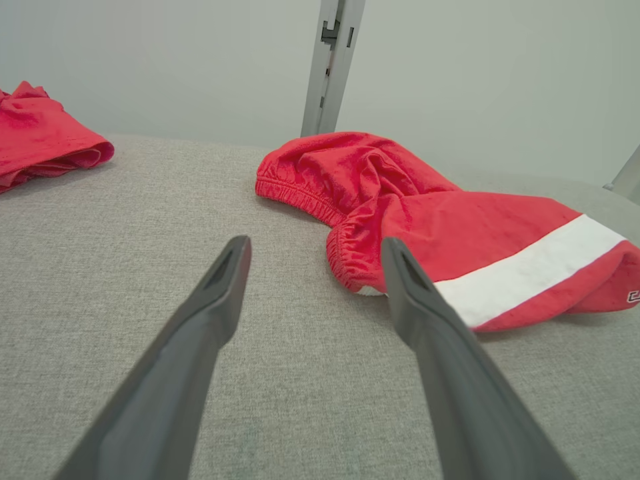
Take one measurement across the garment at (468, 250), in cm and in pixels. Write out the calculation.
Actual size ≈ 30.5 cm
Opposite edges: (256, 173), (626, 309)
Apparent size = √((626 − 256)² + (309 − 173)²) = 394 px
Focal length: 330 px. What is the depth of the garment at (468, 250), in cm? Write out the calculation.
Distance = focal length × actual size / apparent size = 330 × 30.5 / 394 = 25.5 cm
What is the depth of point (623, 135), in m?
0.89
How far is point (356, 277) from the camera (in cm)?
20.3
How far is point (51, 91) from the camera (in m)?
0.58
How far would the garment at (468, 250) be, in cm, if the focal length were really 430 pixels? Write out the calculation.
Distance = focal length × actual size / apparent size = 430 × 30.5 / 394 = 33.3 cm
